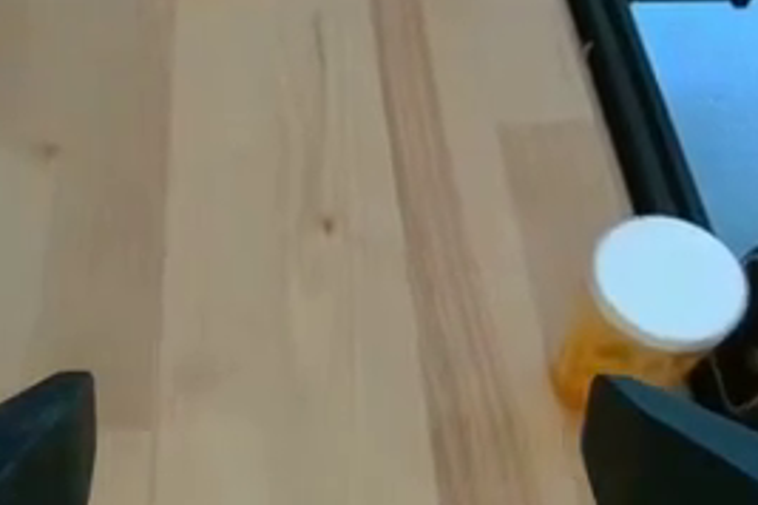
**Question:** If this picture were projected onto a screen, which side would the white cap at 674,290 be on for the audience in front: right or left?
**Answer:** right

**Question:** Which side edge of the image, right or left, would the white cap at 674,290 reach if pushed sideways along the longest route out?
**Answer:** left

